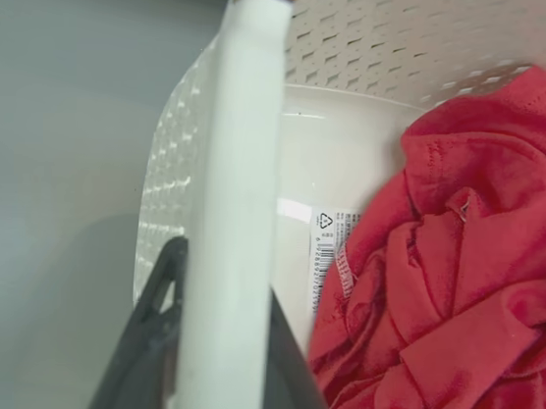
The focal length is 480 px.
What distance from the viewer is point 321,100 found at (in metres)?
0.246

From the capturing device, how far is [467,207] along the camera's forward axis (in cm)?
23.8

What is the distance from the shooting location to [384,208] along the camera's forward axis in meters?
0.258

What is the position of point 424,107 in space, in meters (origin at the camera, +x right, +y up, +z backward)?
(0.079, 0.051, -0.269)

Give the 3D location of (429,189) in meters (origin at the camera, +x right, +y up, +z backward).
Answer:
(0.078, 0.007, -0.253)

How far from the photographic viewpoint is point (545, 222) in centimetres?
22.8

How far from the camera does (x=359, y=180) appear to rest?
26.1cm

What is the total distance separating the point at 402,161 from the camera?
26.6 centimetres

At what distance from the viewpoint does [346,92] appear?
0.808ft

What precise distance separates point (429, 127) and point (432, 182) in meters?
0.029

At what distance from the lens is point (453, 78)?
0.244 m

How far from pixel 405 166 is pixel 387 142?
15 mm

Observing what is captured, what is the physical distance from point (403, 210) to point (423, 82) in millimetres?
63

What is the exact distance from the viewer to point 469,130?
0.250m

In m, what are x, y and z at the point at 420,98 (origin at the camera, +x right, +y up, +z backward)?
(0.075, 0.054, -0.260)
